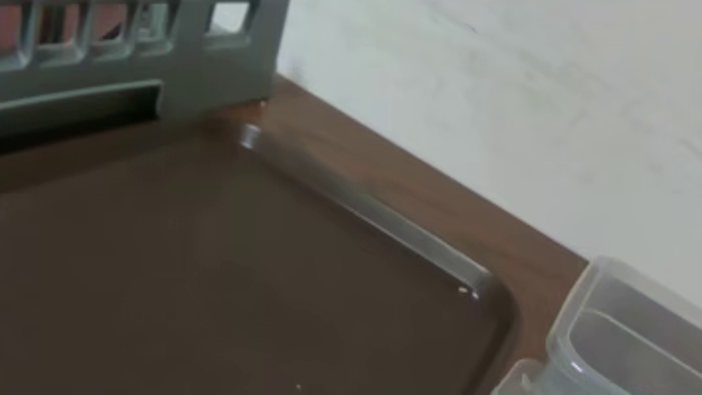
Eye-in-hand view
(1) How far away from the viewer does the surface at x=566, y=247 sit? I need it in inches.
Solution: 23.8 in
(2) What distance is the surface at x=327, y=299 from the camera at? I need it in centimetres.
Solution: 40.3 cm
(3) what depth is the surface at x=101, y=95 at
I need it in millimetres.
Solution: 459 mm
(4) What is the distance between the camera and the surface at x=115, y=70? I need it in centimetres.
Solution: 45.7 cm
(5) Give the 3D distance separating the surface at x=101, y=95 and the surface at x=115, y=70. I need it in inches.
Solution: 0.8 in
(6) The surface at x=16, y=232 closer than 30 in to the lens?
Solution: Yes
